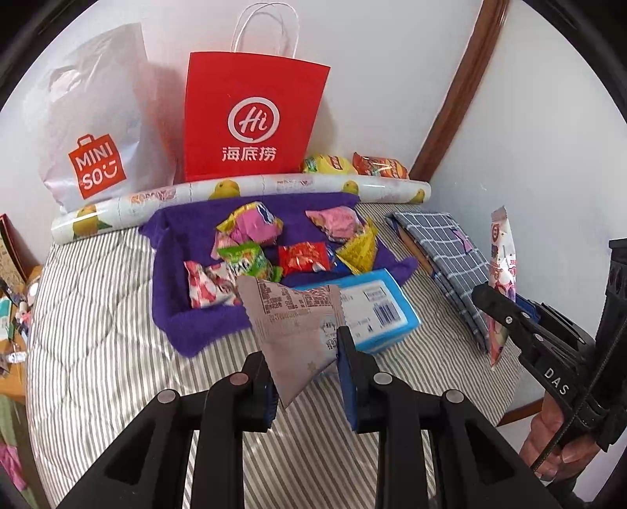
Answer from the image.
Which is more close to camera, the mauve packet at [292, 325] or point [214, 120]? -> mauve packet at [292, 325]
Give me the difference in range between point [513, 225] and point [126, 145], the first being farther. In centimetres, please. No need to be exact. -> 23
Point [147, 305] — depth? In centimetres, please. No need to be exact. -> 25
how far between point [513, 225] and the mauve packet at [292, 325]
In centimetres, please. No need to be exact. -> 69
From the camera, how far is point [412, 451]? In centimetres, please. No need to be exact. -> 4
